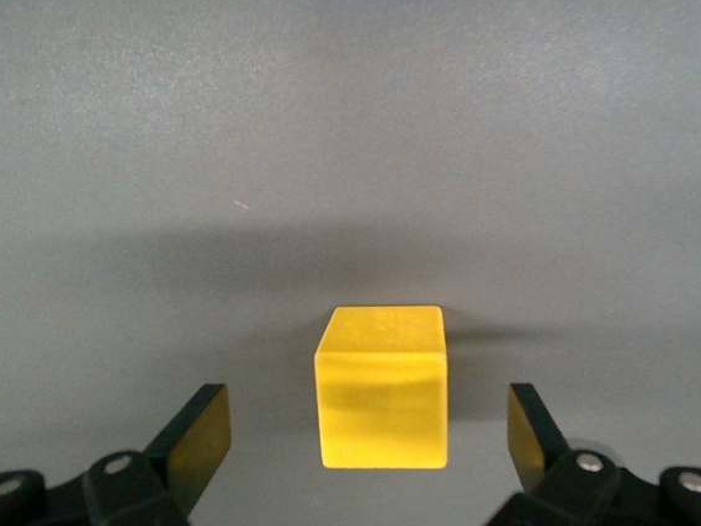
The object referred to as the block at pixel column 380, row 383 is roughly 6.6 cm long.
Side to side, the width of the block at pixel column 380, row 383 is about 4.6 cm.
The depth of the block at pixel column 380, row 383 is 16.4 cm.
